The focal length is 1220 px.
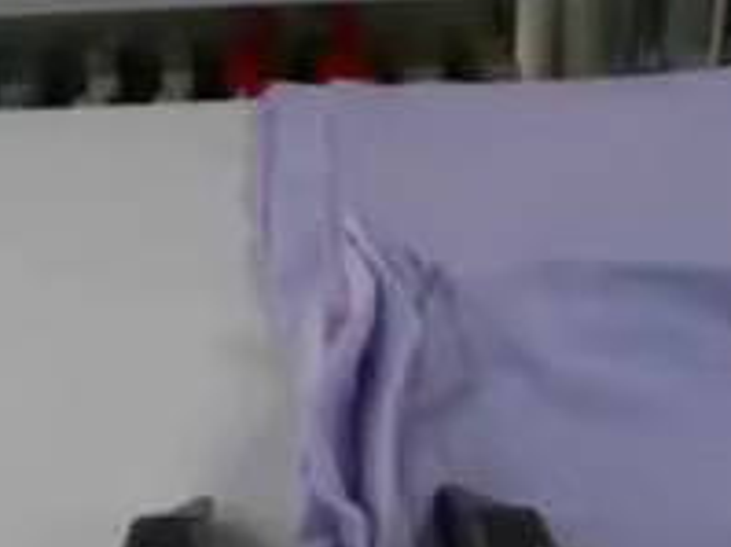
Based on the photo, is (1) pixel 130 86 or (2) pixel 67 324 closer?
(2) pixel 67 324

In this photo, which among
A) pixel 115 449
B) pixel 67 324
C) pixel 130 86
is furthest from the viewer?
pixel 130 86

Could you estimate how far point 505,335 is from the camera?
303 millimetres

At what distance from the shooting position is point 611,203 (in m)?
0.365

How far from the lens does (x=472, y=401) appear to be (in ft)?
0.943

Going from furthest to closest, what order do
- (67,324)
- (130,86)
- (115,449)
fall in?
(130,86)
(67,324)
(115,449)

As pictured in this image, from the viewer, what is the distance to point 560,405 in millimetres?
287

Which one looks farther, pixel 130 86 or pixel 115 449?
pixel 130 86

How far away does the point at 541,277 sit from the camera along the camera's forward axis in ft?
1.057

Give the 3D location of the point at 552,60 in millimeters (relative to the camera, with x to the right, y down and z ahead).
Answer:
(169, -196, 1127)

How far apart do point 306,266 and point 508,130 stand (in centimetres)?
11.2

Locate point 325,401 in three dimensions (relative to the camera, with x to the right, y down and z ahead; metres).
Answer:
(-0.010, 0.029, 0.278)

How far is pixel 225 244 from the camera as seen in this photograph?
346 millimetres

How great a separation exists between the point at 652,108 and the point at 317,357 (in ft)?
0.631

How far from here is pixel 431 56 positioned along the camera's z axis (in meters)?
1.168

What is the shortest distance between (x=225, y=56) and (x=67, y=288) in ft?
2.648

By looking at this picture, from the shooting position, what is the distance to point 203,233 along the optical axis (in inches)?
13.89

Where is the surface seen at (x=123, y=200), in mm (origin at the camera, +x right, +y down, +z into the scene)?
(-75, -23, 369)

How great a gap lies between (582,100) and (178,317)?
18.8cm

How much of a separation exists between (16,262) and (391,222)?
0.354 feet

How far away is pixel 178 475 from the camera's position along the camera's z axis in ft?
0.843

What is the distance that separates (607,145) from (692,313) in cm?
10.3
